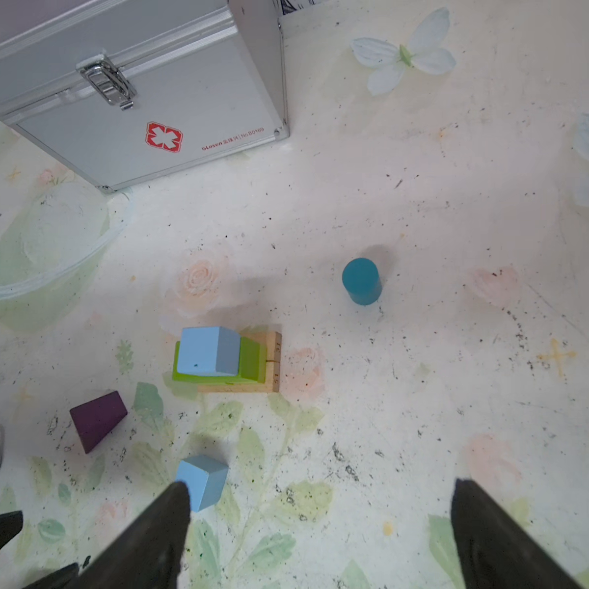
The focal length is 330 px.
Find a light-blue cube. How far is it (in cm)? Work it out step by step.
Pixel: (201, 473)
Edge pixels: (175, 476), (222, 491)
Size in pixels = sqrt((222 - 175)**2 + (491 - 476)**2) = 49 px
Physical size ~ 3.9 cm
Depth = focal length * physical size / size in pixels = 330 * 3.9 / 49 = 26.3 cm
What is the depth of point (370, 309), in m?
0.291
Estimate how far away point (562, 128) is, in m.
0.285
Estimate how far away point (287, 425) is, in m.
0.286
